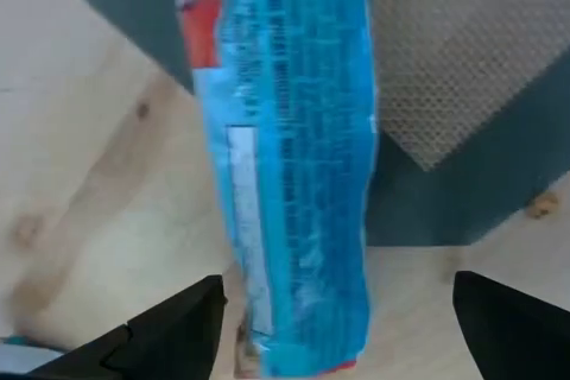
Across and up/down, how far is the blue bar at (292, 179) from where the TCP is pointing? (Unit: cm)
Lining the jaws up with the blue bar at (292, 179) requires a translation of 1 centimeter left and 4 centimeters up.

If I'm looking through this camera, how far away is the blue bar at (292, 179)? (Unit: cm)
Relative to the camera, the blue bar at (292, 179) sits at a depth of 7 centimeters.

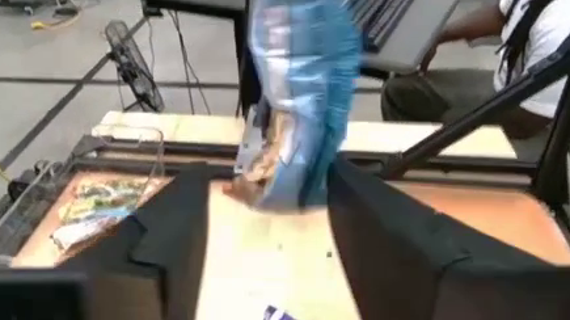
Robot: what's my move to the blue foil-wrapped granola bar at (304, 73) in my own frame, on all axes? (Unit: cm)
My fingers reach the blue foil-wrapped granola bar at (304, 73) once I move 1 centimeter right, 3 centimeters up and 0 centimeters back.

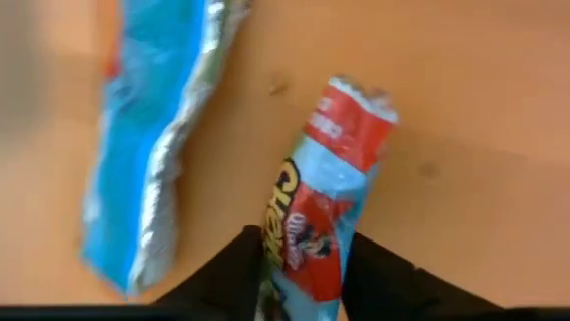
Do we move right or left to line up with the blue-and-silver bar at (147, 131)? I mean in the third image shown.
To center on the blue-and-silver bar at (147, 131), the arm must translate left.

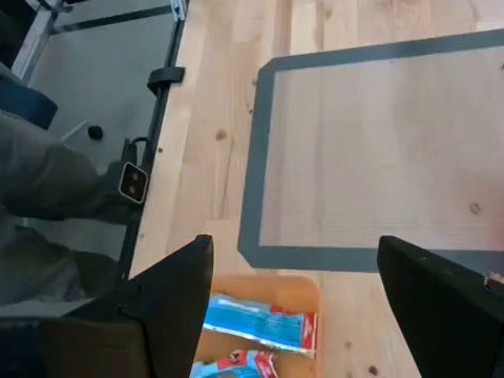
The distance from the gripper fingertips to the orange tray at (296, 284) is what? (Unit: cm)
The gap between the jaw tips and the orange tray at (296, 284) is about 25 centimeters.

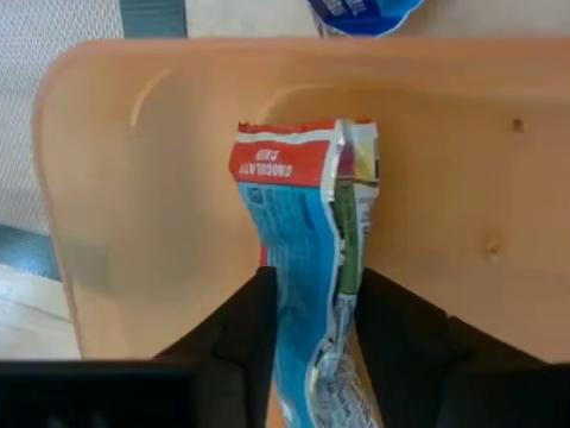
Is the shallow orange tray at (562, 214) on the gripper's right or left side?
Compared with the jaws, the shallow orange tray at (562, 214) is off to the right.

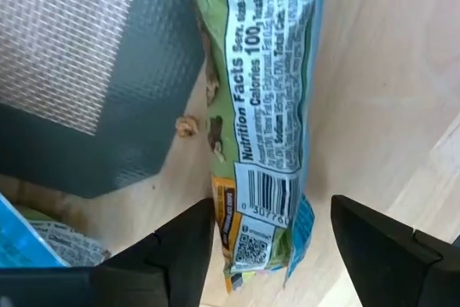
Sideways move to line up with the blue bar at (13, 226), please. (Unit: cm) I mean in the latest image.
The lateral move that lines the hand up with the blue bar at (13, 226) is 8 centimeters left.

